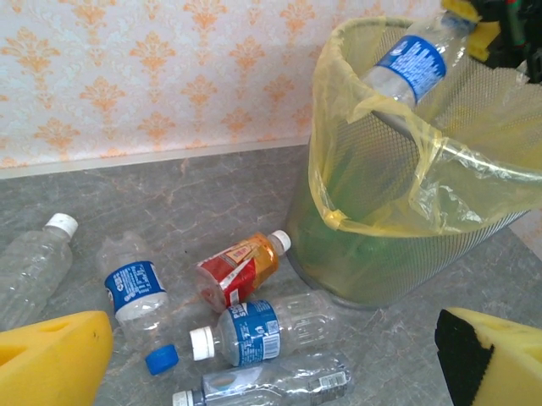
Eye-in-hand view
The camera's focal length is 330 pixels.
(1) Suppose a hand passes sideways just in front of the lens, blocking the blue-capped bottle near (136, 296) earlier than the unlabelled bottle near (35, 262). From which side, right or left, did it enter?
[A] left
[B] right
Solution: [B] right
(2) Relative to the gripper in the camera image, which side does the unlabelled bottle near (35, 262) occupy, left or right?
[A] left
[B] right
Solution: [A] left
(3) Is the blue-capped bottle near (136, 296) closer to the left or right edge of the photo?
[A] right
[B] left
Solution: [B] left
